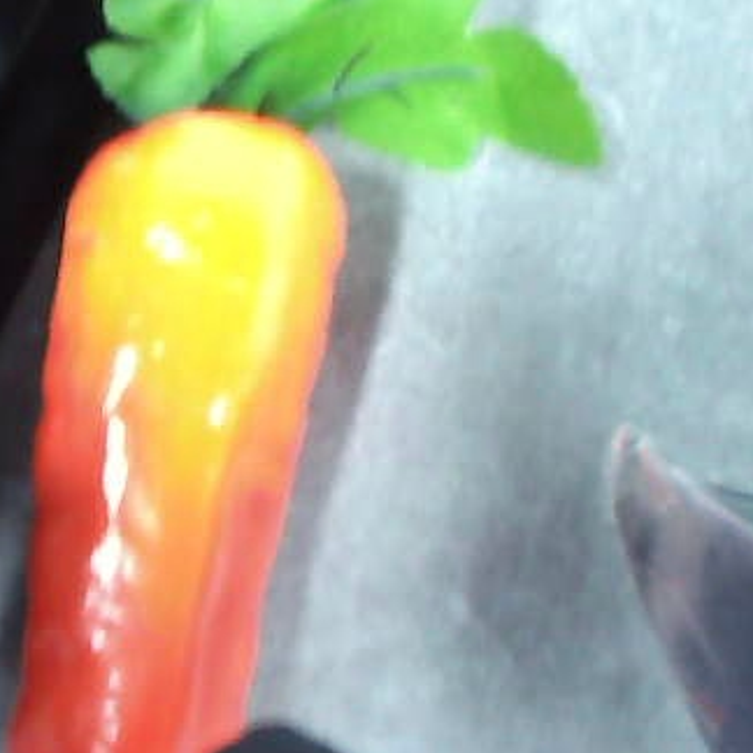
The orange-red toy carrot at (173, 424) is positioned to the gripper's left.
